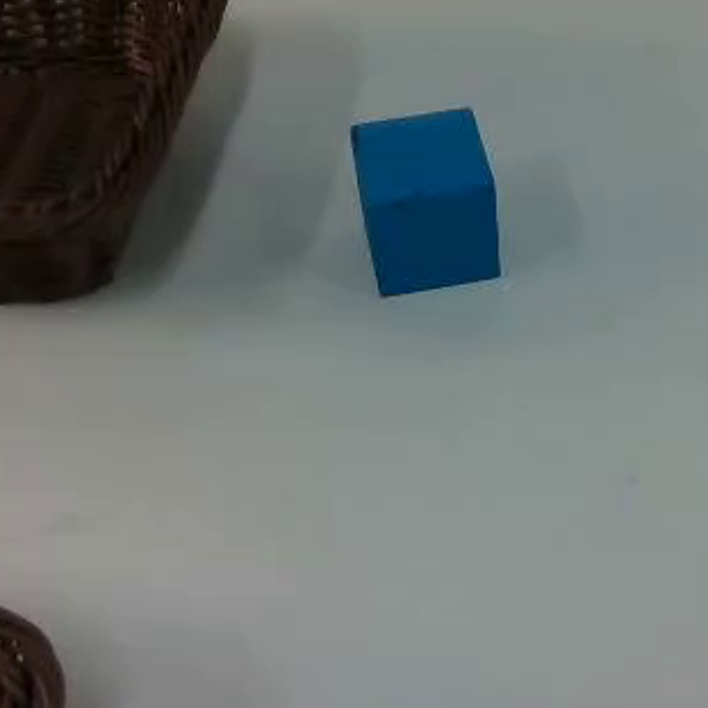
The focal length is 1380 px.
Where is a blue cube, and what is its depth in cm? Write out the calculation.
Pixel: (426, 180)
Opposite edges: (416, 117), (443, 286)
Apparent size = √((443 - 416)² + (286 - 117)²) = 171 px
Actual size ≈ 6.6 cm
Depth = focal length × actual size / apparent size = 1380 × 6.6 / 171 = 53.3 cm
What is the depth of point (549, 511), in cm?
47.9
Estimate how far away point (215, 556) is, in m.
0.47
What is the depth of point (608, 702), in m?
0.43
